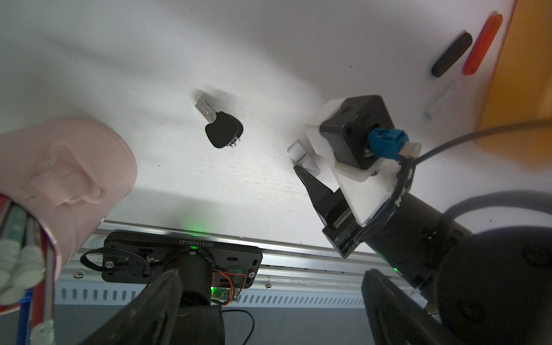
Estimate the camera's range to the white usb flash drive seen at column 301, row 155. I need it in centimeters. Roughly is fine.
around 25 centimetres
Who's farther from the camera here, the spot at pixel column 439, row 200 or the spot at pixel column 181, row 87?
the spot at pixel column 439, row 200
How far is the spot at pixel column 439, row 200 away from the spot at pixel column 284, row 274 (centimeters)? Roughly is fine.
around 30 centimetres
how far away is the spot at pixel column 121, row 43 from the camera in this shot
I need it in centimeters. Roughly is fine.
around 17 centimetres
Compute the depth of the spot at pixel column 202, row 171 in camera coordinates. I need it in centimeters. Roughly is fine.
around 23 centimetres
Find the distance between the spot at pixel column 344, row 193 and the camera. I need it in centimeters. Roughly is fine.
around 15 centimetres
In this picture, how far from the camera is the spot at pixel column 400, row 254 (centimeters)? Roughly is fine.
around 15 centimetres
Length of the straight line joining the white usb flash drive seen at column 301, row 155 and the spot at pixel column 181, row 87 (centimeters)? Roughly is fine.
around 15 centimetres
